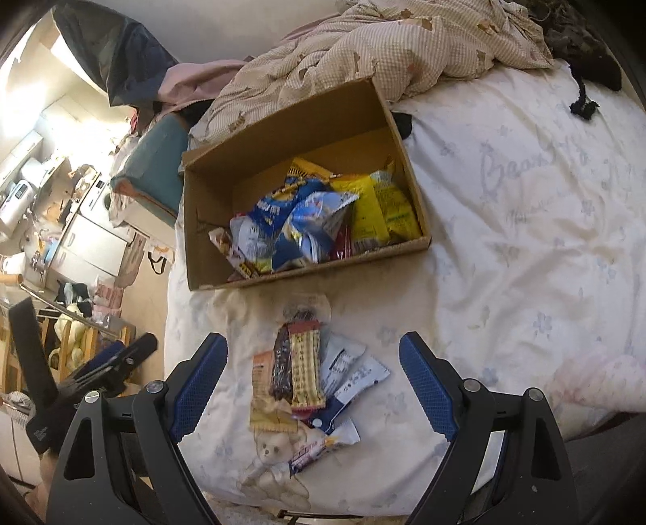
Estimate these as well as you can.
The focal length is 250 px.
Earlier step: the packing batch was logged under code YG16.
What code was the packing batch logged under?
The packing batch was logged under code YG16.
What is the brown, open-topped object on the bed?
It is a cardboard box.
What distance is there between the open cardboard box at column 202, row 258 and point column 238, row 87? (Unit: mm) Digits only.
622
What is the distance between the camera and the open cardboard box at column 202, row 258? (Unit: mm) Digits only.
317
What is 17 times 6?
17 times 6 is 102.
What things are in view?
A box, snack packets, a bed with a patterned sheet, checked bedding, gripper jaws and a cluttered room.
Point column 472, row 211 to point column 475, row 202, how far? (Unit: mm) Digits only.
14
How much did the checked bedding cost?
Can't tell from the photo.
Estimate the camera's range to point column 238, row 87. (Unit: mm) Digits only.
598
